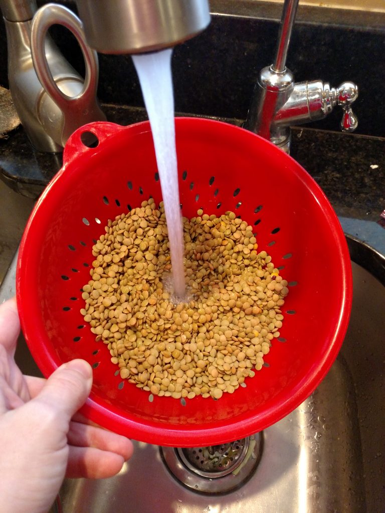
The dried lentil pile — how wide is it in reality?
16.0 cm
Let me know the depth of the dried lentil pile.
41.9 cm
